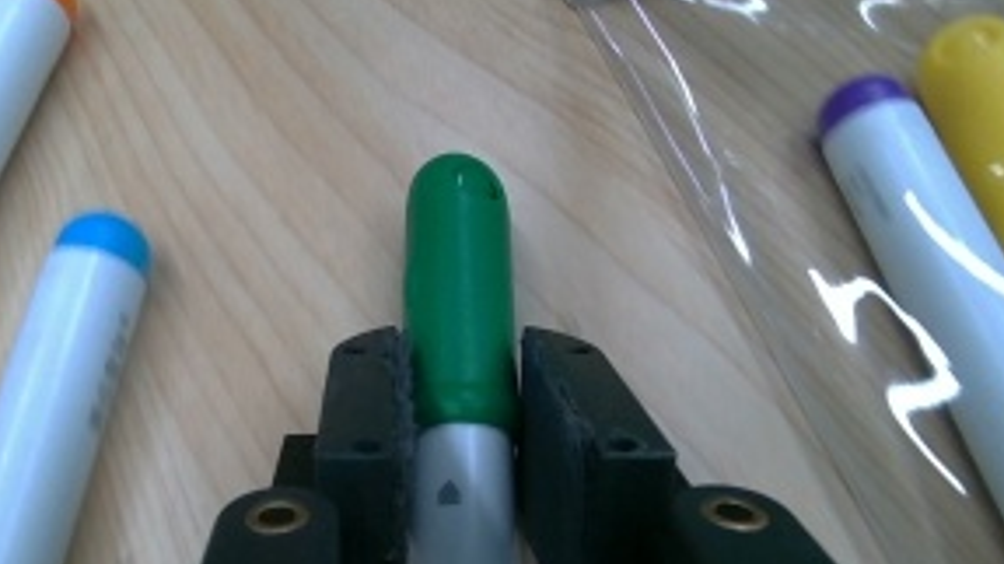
Which object has less sideways clearance from the picture's left border, the green-capped marker at column 456, row 296 or the purple-capped marker at column 988, row 376?

the green-capped marker

Suppose the green-capped marker at column 456, row 296 leans over sideways onto the purple-capped marker at column 988, row 376. Which side of the green-capped marker at column 456, row 296 should be propped, right or left, camera's view?

right

